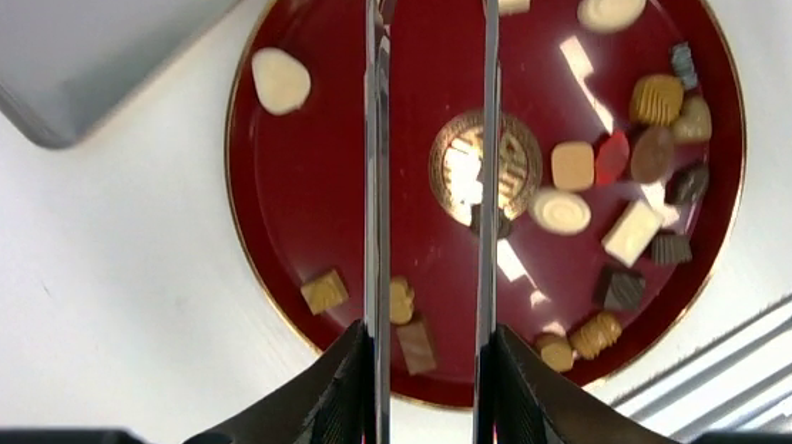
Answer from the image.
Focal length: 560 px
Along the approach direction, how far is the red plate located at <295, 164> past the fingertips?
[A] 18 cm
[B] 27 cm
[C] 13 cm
[A]
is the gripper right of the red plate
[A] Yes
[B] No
[A]
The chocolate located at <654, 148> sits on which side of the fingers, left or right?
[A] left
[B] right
[B]
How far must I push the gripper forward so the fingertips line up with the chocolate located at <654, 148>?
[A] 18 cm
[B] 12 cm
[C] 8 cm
[A]
